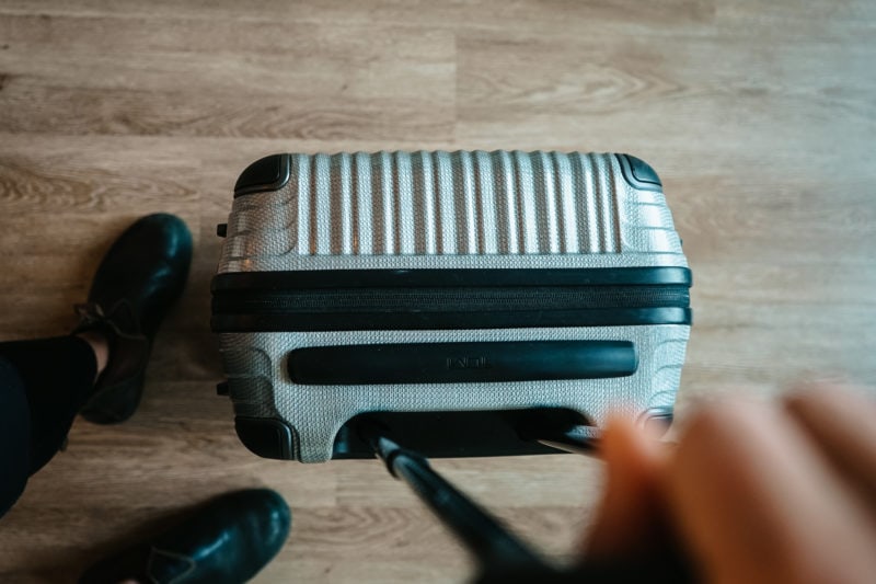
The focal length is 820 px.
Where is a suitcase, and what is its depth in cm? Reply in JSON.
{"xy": [445, 299], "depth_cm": 70.4}
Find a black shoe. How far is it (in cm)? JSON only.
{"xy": [133, 308], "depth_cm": 93.6}
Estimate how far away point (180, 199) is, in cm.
99.3
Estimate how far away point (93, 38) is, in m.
1.004
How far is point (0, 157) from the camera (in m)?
0.989
